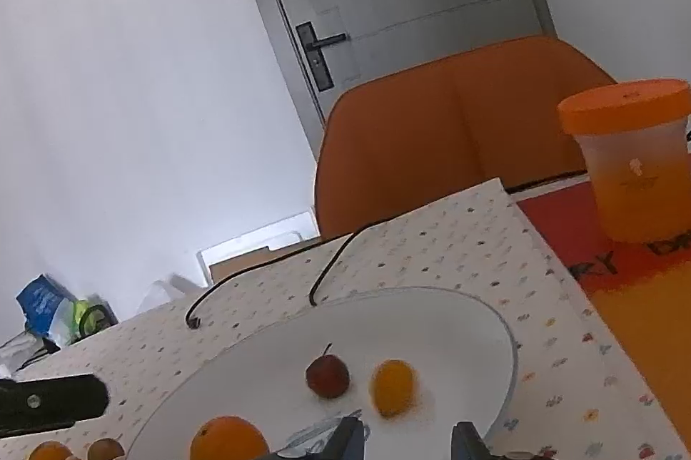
1. Right or left? Which way must the orange-lidded jar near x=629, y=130 be moved for it to appear horizontally centred in the photo?
A. left
B. right
A.
2. With respect to the picture, does the orange fruit near x=395, y=381 head down or up to reach the small orange near x=46, y=456?
A. up
B. down
B.
3. Tell me which way the white plate near x=459, y=346 should move sideways to be centred in the frame.
A. left
B. right
A.
4. in the image, relative to the small orange near x=46, y=456, is the white plate near x=459, y=346 left or right?
A. left
B. right
B.
5. right or left: where does the small orange near x=46, y=456 have to go to get to the orange fruit near x=395, y=381?
A. right
B. left
A.
6. width of the orange fruit near x=395, y=381 less than 50 millimeters?
A. No
B. Yes
B.
7. On screen, relative to the orange-lidded jar, is the small orange near x=46, y=456 up or down?
A. up
B. down
B.
